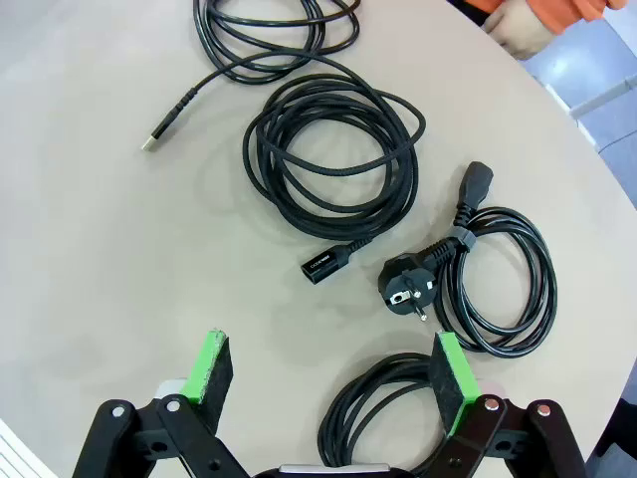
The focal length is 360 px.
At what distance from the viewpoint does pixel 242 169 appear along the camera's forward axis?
25.6cm

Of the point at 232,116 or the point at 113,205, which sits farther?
the point at 232,116

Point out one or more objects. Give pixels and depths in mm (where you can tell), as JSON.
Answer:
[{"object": "thin cable", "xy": [280, 30]}, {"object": "thicker coil", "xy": [333, 149], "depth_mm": 270}, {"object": "round power plug", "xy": [407, 284], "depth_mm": 230}]

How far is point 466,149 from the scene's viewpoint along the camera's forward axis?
11.52 inches

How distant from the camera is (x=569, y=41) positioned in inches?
62.37

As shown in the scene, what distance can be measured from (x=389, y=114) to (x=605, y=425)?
1.409 ft

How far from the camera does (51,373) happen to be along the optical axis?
21.1 cm

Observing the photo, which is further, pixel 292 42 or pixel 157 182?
pixel 292 42

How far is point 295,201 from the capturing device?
0.852 ft

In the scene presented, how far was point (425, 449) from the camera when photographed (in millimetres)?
255

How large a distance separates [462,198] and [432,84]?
0.113m

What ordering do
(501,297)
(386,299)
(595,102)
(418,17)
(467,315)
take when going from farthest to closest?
(595,102) > (418,17) > (501,297) > (467,315) > (386,299)

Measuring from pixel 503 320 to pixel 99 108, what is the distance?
0.383m

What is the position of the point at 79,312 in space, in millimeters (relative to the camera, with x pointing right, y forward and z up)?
(-178, 222, -47)

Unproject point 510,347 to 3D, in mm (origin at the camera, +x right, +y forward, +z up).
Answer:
(158, 266, -83)

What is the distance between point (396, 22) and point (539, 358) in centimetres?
34.8

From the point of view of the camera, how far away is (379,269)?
26.5cm

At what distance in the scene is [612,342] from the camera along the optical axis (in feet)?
1.006
